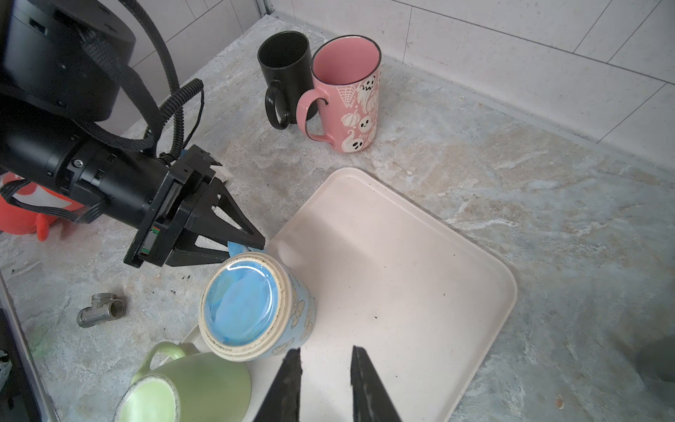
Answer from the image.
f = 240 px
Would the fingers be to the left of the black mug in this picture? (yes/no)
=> No.
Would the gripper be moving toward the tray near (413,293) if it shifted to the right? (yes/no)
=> Yes.
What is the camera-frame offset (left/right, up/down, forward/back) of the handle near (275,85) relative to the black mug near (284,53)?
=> 0.3 inches to the left, 2.7 inches down, 1.3 inches back.
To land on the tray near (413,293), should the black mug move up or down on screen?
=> Down.
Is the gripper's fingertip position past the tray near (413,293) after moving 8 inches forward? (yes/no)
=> Yes.
